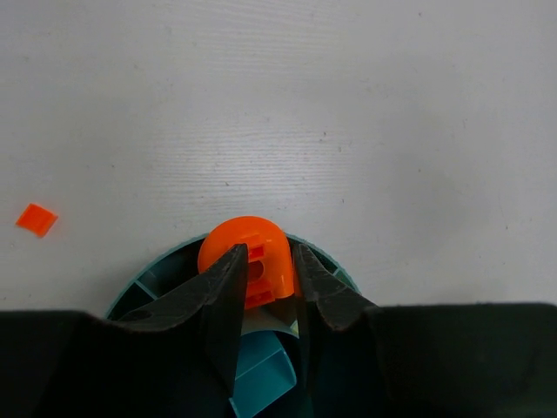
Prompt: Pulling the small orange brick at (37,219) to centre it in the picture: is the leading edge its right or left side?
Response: right

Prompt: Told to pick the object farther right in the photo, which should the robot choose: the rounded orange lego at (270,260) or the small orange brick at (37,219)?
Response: the rounded orange lego

